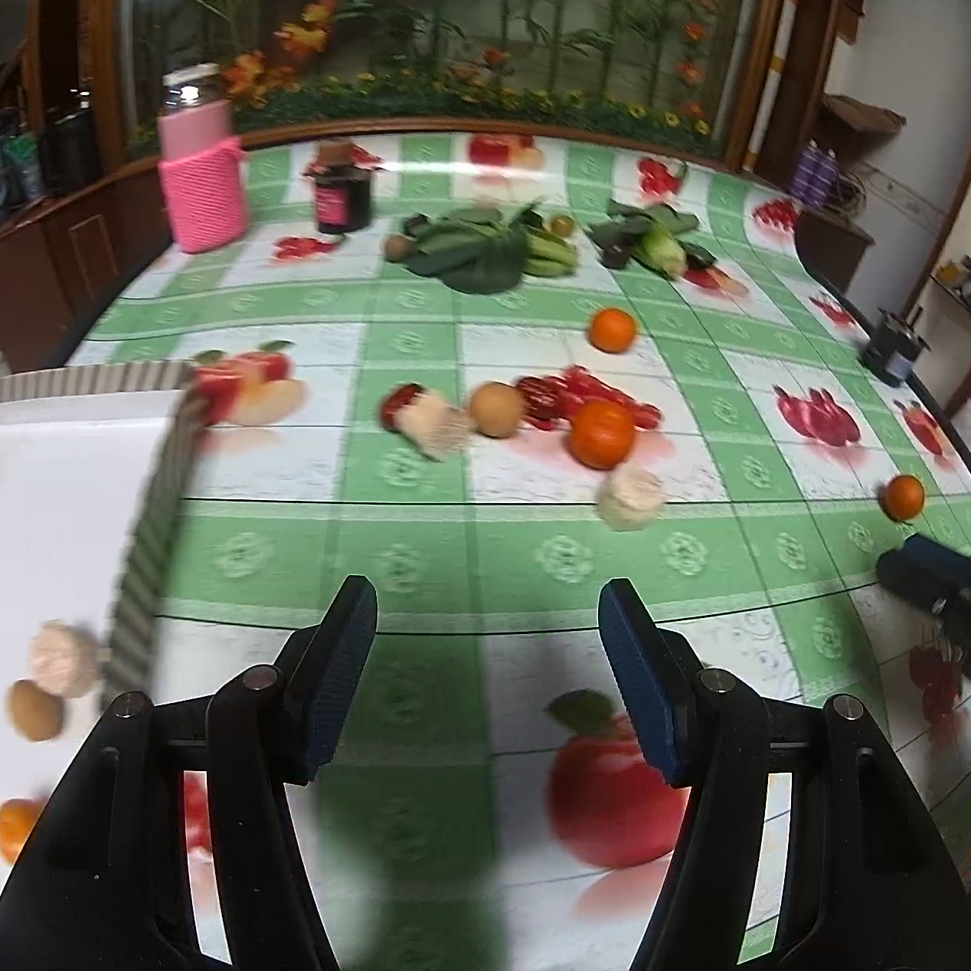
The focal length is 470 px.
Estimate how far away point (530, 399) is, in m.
0.235
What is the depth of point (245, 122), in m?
0.828
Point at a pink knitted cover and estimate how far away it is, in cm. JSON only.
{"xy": [204, 198], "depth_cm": 31.4}
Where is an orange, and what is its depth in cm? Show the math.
Position in the image: (599, 440)
Edge pixels: (594, 467), (610, 401)
Apparent span = sqrt((610 - 594)^2 + (467 - 401)^2) = 68 px
True span: about 3.2 cm
Depth = focal length * true span / apparent span = 470 * 3.2 / 68 = 22.1 cm
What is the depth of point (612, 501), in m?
0.199
